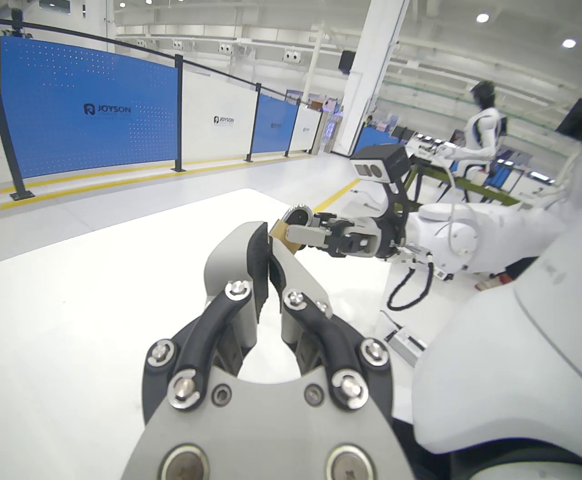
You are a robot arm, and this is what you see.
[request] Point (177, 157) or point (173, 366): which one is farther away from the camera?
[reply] I think point (177, 157).
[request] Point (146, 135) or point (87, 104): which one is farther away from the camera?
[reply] I think point (146, 135).
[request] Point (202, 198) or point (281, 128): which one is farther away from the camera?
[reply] I think point (281, 128).
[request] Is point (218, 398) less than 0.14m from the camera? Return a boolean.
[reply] True
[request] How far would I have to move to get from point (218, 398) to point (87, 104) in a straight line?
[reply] The distance is about 2.39m.
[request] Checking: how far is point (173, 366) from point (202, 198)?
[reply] Roughly 2.21m.
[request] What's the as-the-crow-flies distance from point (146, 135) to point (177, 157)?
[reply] Looks like 0.45m.
